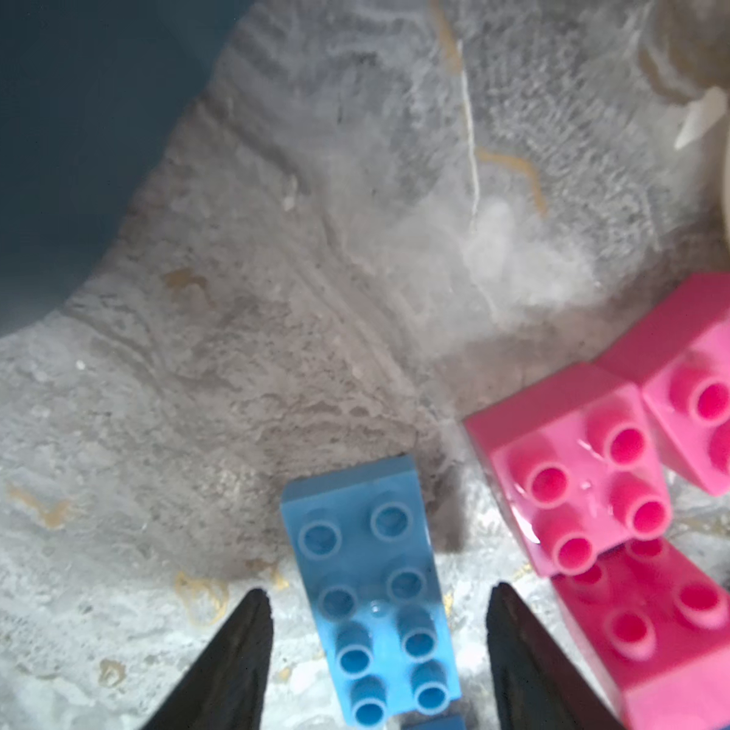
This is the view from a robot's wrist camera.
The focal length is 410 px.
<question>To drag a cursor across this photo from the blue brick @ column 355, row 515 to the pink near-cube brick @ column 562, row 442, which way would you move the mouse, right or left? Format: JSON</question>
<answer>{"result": "right"}</answer>
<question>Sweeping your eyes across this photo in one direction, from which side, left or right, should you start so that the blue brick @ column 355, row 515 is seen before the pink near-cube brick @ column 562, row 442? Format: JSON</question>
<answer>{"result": "left"}</answer>
